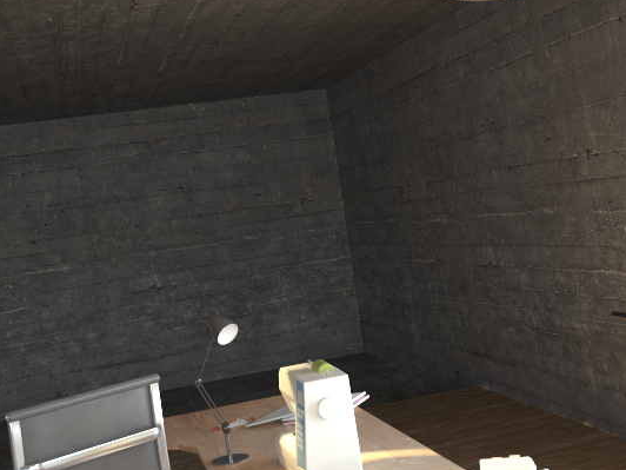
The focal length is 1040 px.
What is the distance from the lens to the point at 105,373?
9646 millimetres

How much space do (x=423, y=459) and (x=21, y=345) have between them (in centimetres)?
743

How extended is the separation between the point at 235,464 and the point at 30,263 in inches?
276

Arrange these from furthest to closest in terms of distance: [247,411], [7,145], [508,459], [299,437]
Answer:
1. [7,145]
2. [247,411]
3. [299,437]
4. [508,459]

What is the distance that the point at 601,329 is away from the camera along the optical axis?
5.34 meters

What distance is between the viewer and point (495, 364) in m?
6.86

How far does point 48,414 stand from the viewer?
2722 mm

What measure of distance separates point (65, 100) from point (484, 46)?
3684mm

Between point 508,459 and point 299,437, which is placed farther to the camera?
point 299,437

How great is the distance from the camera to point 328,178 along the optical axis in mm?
10117

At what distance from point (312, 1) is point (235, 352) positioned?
4.93 metres

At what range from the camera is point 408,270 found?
839cm

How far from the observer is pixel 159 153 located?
9758mm

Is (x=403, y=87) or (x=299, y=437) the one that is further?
(x=403, y=87)

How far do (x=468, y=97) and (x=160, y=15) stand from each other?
2138mm

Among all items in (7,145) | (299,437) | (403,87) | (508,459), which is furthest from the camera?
(7,145)

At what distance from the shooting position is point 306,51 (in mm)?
7461

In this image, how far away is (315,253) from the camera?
33.1ft

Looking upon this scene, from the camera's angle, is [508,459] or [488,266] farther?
[488,266]

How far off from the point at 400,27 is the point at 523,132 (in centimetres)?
148

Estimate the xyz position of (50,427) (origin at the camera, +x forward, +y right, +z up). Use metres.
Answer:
(2.72, -0.67, -0.49)

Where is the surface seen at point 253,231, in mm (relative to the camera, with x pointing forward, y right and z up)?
(9953, -561, 38)

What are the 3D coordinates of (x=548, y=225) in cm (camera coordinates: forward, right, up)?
(576, 132, 5)
